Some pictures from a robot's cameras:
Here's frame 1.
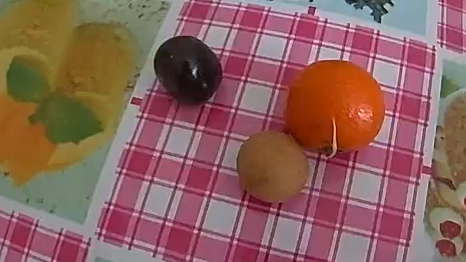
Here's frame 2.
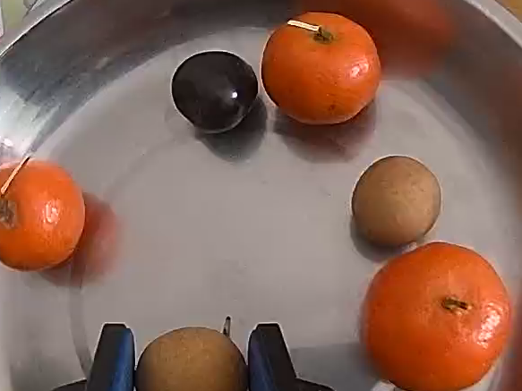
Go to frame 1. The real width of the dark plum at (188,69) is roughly 0.029 meters.
